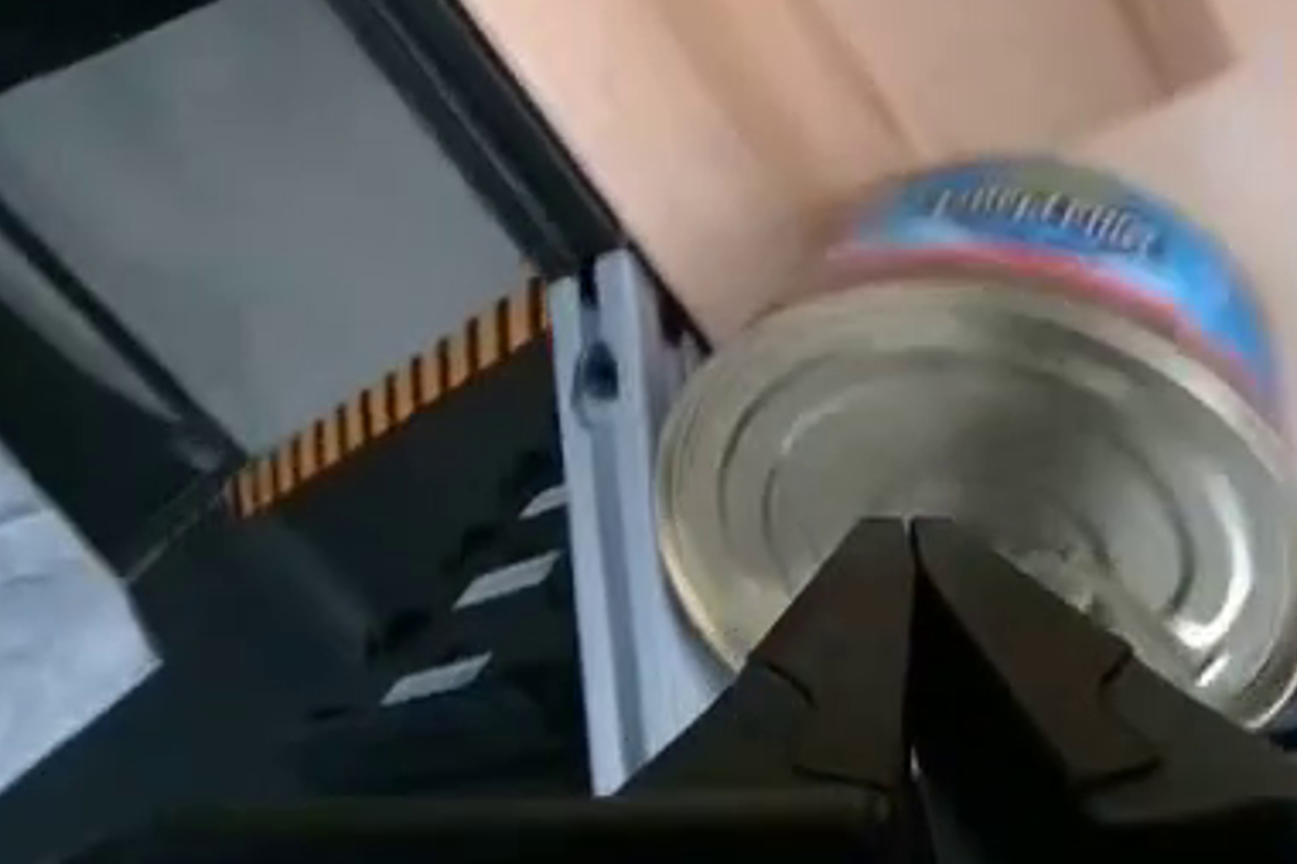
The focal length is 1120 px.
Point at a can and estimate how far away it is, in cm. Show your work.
Position in the image: (1008, 377)
Edges: (687, 389), (1283, 457)
Span in the image = √((1283 - 687)² + (457 - 389)²) = 600 px
Real span ≈ 7.1 cm
Distance from the camera = focal length · real span / span in the image = 1120 · 7.1 / 600 = 13.3 cm
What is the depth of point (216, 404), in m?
1.528
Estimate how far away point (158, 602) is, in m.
1.579
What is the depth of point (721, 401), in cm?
14.1
